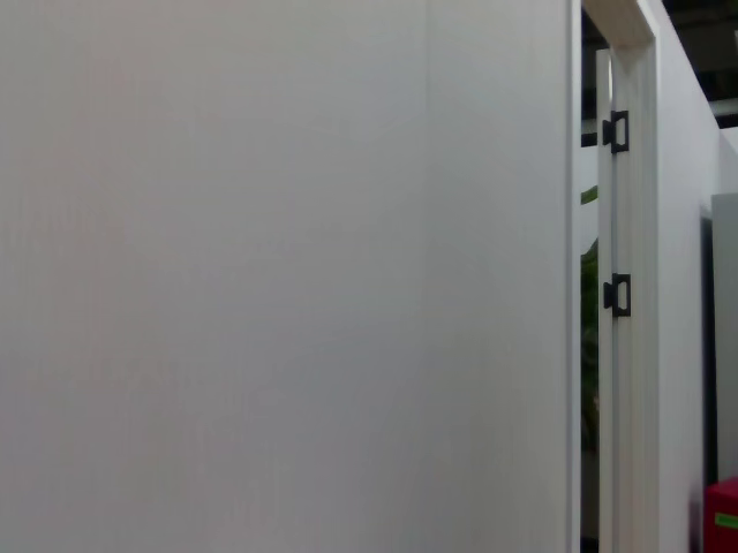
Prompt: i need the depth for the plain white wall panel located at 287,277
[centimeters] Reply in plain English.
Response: From where the picture was taken, the plain white wall panel located at 287,277 is about 60.7cm away.

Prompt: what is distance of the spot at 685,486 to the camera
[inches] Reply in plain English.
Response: The spot at 685,486 lies at roughly 91.9in from the camera.

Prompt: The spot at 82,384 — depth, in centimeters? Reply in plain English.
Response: The z-distance from the camera to the spot at 82,384 is 43.4cm.

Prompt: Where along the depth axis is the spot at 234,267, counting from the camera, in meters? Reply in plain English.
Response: The camera is separated from the spot at 234,267 by 0.550m.

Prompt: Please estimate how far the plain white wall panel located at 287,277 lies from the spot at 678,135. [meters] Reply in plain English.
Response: The real-world distance between the plain white wall panel located at 287,277 and the spot at 678,135 is approximately 2.128m.

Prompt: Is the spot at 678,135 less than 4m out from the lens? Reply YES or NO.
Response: YES

